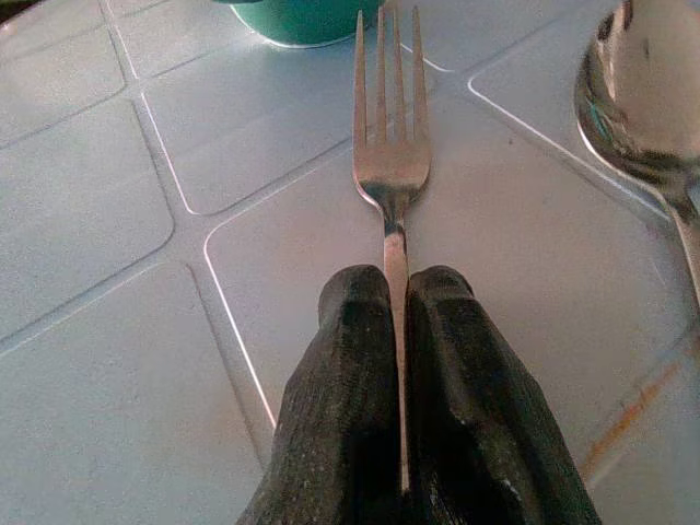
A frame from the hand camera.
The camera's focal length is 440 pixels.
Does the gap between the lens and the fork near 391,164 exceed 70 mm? yes
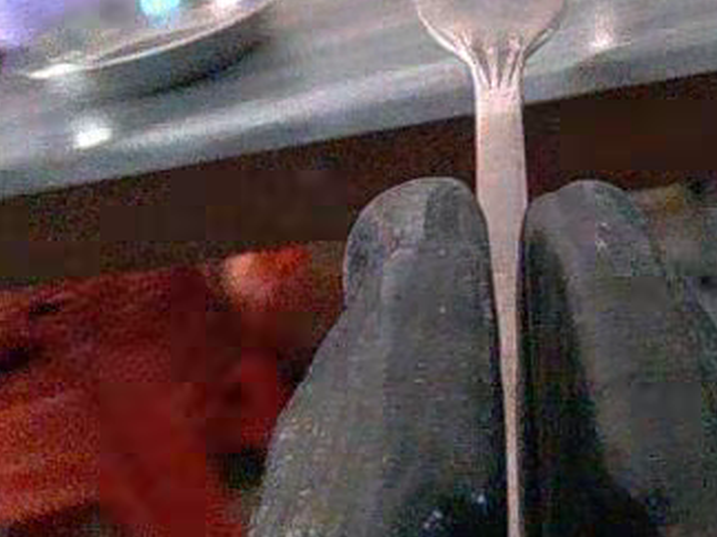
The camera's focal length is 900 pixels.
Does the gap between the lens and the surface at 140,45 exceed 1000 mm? no
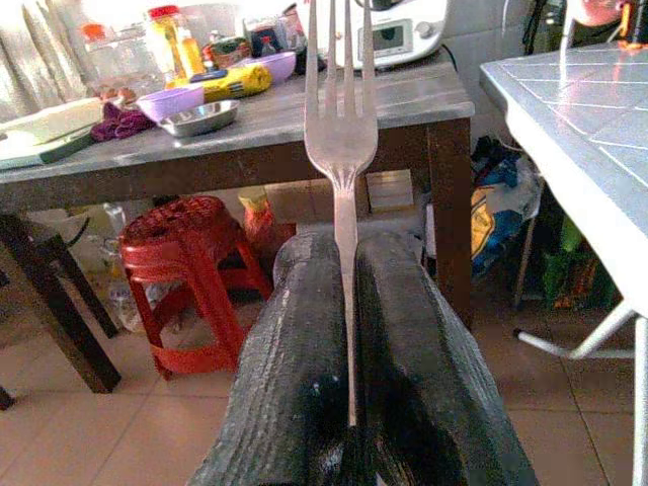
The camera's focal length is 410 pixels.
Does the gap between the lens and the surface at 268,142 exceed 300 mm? yes
